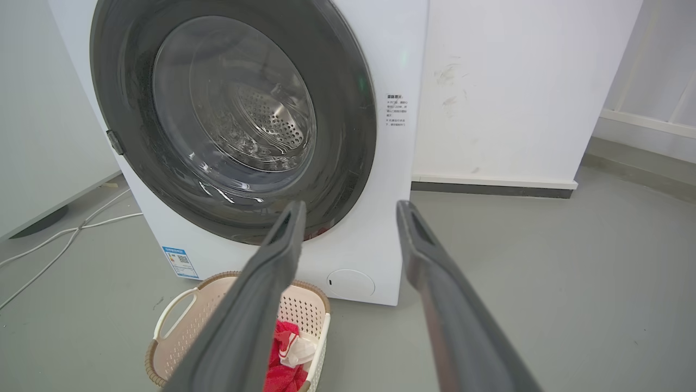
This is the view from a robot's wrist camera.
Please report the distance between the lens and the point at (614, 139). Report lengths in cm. Maybe 127.9 cm.
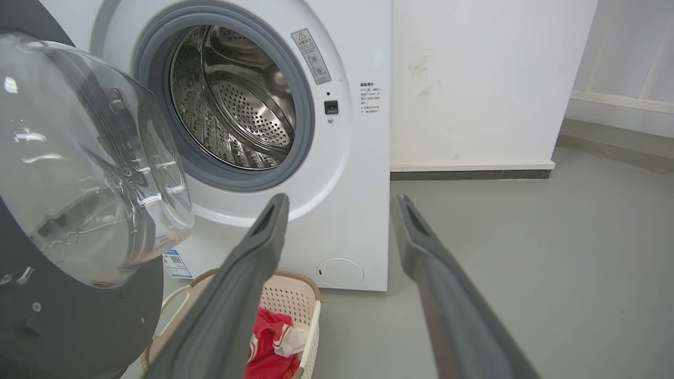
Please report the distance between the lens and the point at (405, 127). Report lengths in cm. Maybe 101.9 cm.
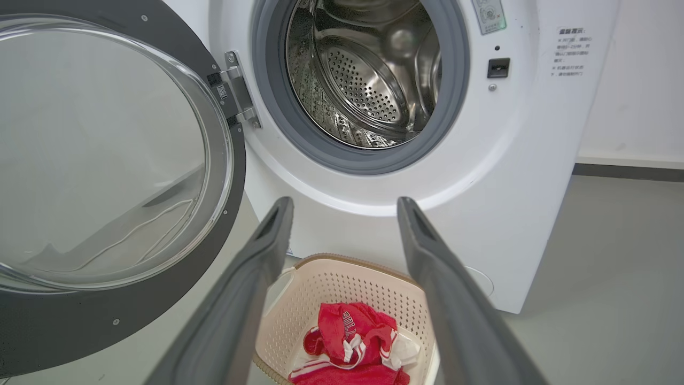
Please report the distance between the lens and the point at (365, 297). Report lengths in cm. Maybe 57.2 cm.
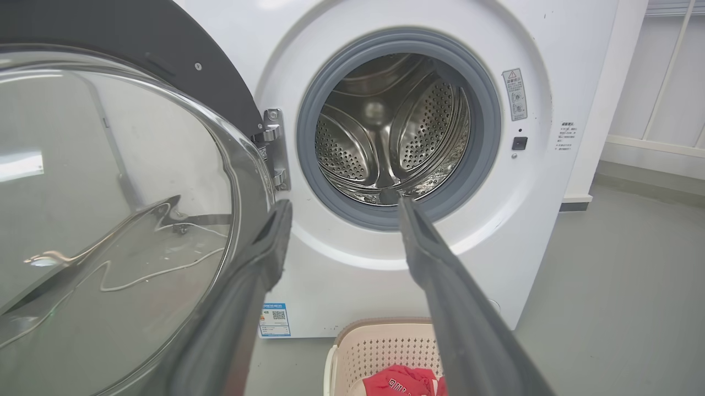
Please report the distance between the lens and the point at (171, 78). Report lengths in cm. Maybe 26.2 cm.
